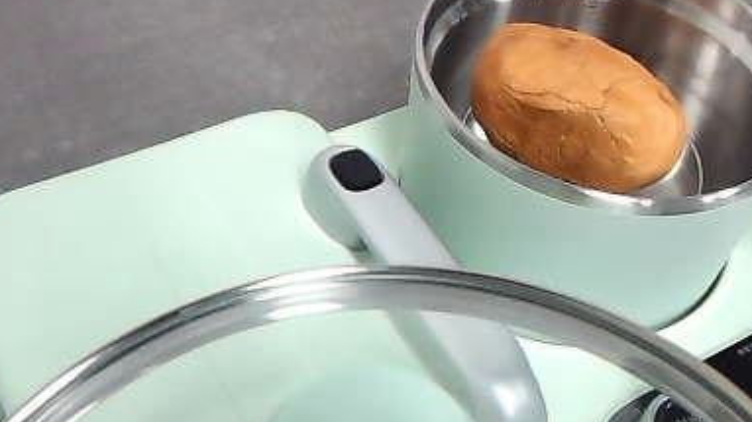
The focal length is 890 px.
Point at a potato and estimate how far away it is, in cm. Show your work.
Pixel: (578, 106)
Edge pixels: (476, 63), (682, 156)
Size in the image = sqrt((682 - 476)**2 + (156 - 63)**2) = 226 px
True size ~ 9.3 cm
Depth = focal length * true size / size in the image = 890 * 9.3 / 226 = 36.6 cm
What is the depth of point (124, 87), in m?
0.538
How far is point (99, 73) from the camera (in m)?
0.545
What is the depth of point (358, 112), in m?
0.536
